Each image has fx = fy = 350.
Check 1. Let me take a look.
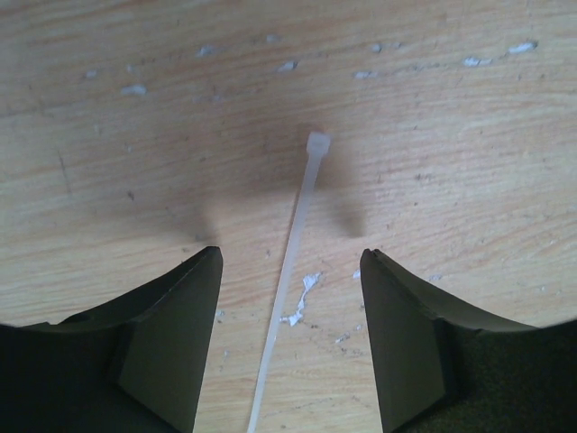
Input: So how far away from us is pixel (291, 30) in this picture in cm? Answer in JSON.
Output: {"estimate_cm": 11.2}
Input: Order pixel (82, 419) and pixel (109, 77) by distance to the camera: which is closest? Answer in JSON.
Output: {"estimate": "pixel (82, 419)"}
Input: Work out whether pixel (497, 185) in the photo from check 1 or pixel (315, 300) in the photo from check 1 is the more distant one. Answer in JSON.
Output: {"estimate": "pixel (315, 300) in the photo from check 1"}
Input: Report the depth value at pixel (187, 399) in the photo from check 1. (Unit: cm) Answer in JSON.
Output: {"estimate_cm": 10.3}
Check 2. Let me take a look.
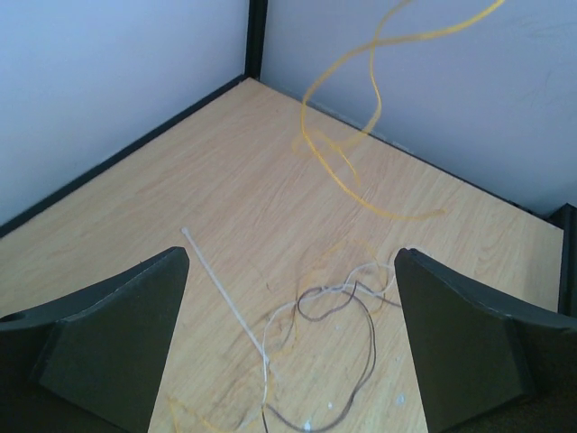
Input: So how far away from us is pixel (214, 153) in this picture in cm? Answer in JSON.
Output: {"estimate_cm": 62.3}
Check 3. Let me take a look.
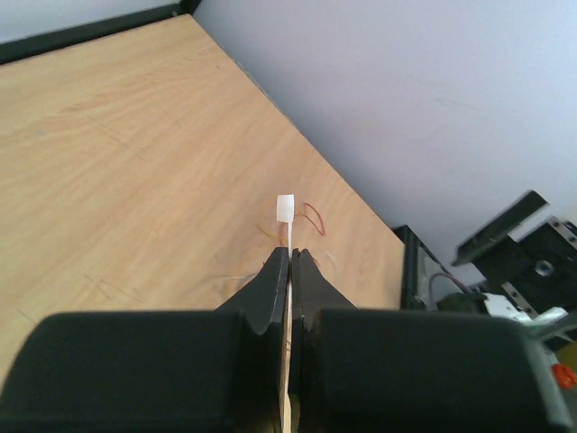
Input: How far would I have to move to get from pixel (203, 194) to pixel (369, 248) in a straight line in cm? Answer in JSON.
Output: {"estimate_cm": 39.3}
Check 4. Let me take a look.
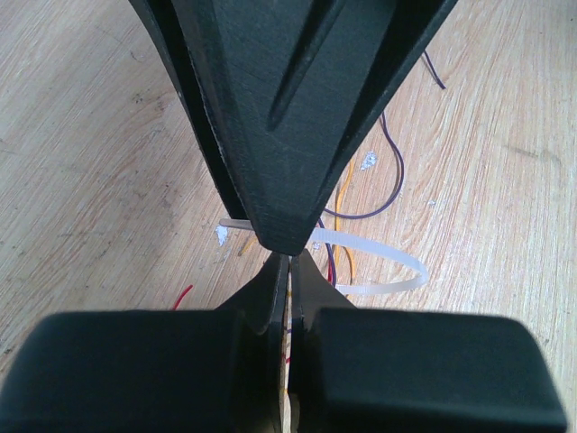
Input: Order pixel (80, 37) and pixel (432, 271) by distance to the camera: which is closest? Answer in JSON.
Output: {"estimate": "pixel (432, 271)"}
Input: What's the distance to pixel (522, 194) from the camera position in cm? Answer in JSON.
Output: {"estimate_cm": 24.8}
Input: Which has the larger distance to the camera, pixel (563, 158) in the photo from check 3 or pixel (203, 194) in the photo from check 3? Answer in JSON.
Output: {"estimate": "pixel (563, 158) in the photo from check 3"}
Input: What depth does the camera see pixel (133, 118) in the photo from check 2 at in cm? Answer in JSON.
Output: {"estimate_cm": 61.9}
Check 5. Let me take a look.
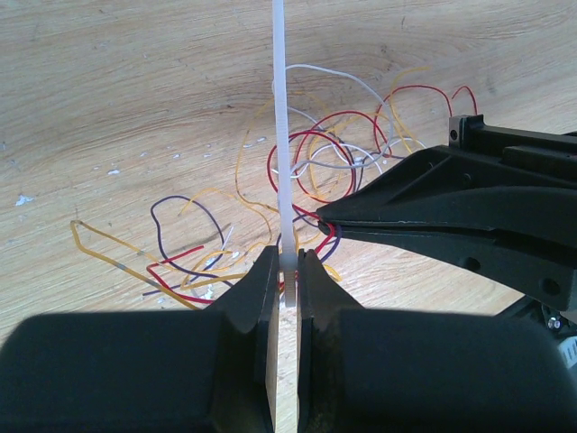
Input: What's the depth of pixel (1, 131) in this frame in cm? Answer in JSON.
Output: {"estimate_cm": 26.1}
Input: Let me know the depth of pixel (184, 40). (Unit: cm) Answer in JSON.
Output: {"estimate_cm": 30.9}
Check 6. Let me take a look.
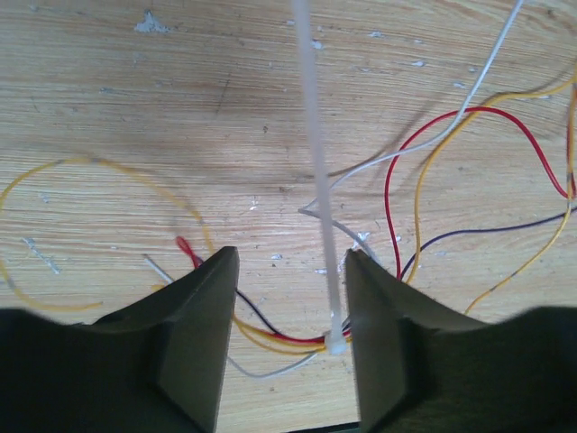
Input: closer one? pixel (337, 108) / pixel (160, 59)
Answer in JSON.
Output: {"estimate": "pixel (160, 59)"}
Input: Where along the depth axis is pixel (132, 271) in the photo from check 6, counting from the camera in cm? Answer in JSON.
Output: {"estimate_cm": 19.4}
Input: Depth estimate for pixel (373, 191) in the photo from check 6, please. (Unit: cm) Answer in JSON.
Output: {"estimate_cm": 19.9}
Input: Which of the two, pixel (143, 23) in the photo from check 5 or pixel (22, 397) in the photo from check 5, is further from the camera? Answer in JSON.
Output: {"estimate": "pixel (143, 23) in the photo from check 5"}
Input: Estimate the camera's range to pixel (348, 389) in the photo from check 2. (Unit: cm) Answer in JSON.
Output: {"estimate_cm": 41.0}
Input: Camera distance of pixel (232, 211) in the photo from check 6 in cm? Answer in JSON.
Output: {"estimate_cm": 18.8}
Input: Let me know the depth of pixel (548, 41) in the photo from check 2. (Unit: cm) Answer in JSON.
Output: {"estimate_cm": 54.0}
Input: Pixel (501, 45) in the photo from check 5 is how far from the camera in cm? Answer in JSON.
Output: {"estimate_cm": 44.8}
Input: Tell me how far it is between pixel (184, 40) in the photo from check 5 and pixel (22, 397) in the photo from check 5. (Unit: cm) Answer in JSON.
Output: {"estimate_cm": 33.5}
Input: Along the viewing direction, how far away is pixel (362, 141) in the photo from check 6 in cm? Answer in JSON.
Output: {"estimate_cm": 18.1}
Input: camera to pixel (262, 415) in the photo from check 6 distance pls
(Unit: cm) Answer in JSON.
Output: {"estimate_cm": 29.4}
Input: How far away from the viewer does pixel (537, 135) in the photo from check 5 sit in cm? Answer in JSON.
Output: {"estimate_cm": 16.0}
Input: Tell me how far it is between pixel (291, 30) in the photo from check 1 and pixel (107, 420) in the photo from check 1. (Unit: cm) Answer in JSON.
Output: {"estimate_cm": 11.4}
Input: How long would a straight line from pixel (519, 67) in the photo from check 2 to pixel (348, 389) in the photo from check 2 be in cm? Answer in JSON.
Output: {"estimate_cm": 57.3}
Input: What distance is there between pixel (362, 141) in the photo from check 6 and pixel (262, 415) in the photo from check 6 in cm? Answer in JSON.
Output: {"estimate_cm": 24.1}
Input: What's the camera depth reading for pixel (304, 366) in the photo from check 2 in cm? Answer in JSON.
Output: {"estimate_cm": 41.9}
